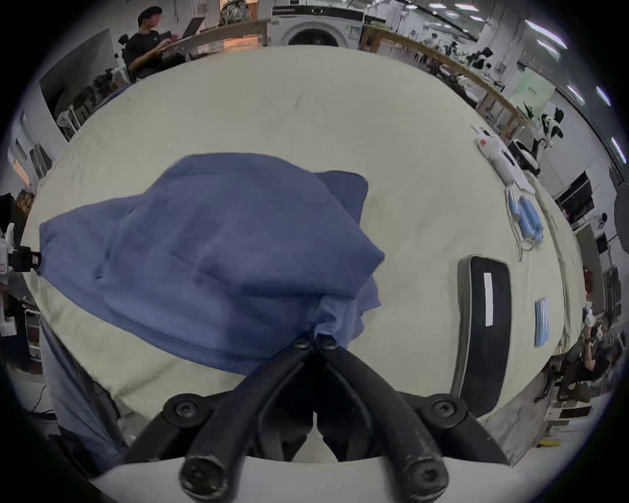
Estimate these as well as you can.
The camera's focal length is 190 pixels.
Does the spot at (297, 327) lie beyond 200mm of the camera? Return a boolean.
false

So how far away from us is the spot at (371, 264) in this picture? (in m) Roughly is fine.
about 0.13m

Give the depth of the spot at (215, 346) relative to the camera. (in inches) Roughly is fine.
about 4in

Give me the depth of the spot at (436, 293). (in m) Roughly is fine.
about 0.13m

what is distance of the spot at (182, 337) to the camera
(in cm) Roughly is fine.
about 10cm

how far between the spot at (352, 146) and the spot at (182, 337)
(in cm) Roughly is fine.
about 24cm

